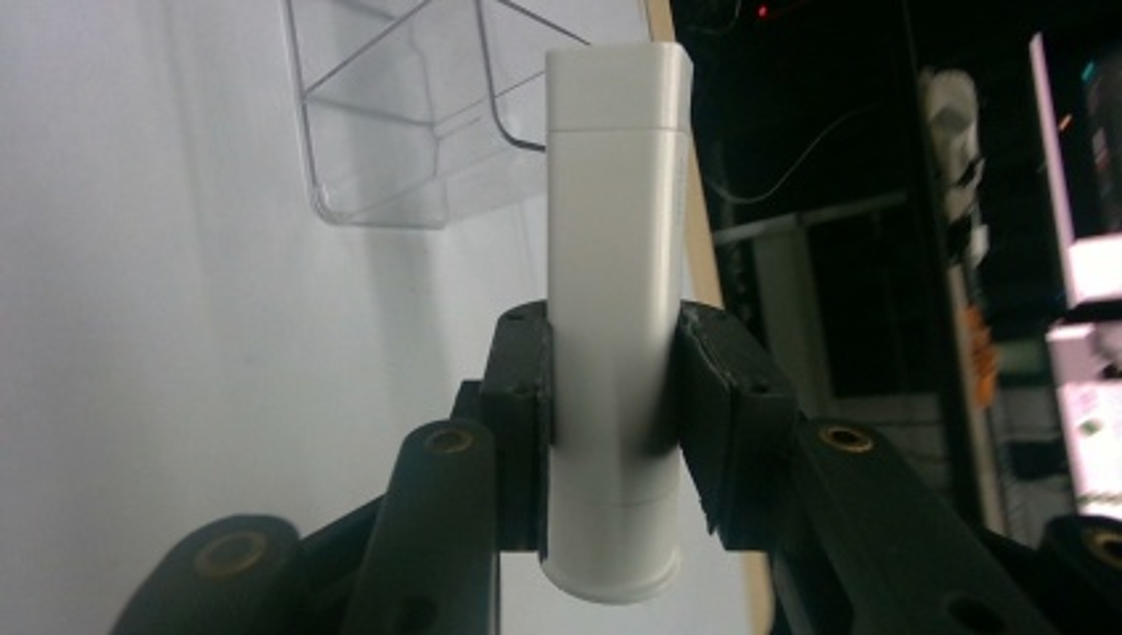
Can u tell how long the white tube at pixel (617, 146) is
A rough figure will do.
3 inches
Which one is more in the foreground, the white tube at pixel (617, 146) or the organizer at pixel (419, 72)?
the white tube
